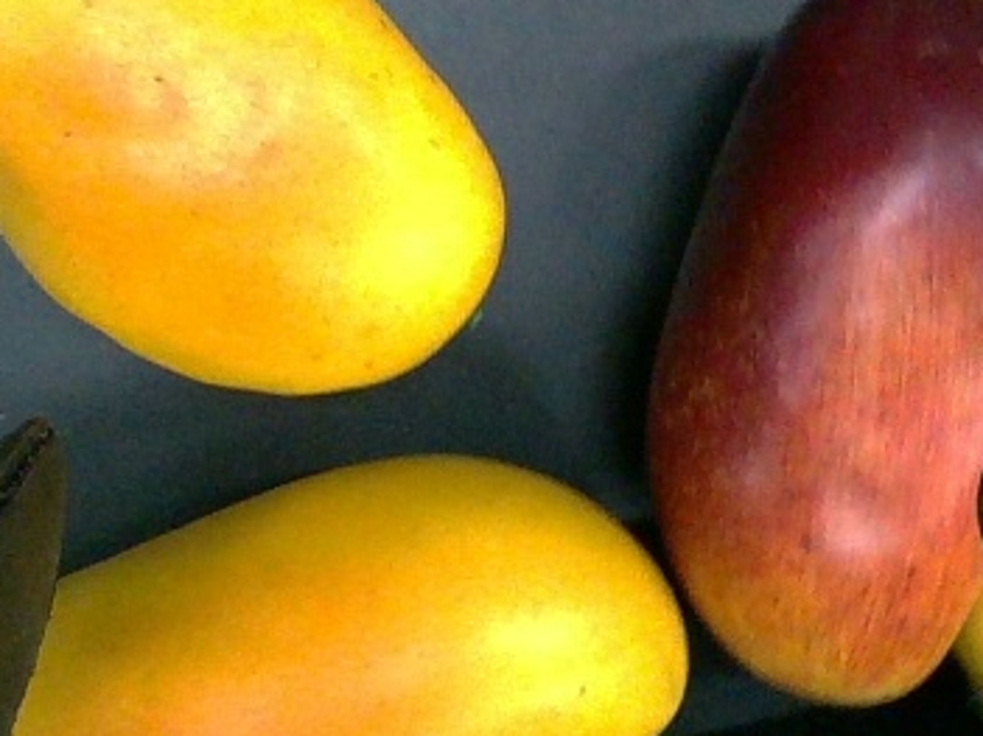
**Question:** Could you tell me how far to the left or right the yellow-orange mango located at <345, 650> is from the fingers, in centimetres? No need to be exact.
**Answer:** left 2cm

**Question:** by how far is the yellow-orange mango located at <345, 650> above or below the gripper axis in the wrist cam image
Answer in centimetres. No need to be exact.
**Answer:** down 6cm

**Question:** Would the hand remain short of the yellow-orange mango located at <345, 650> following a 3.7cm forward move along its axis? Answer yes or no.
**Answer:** no

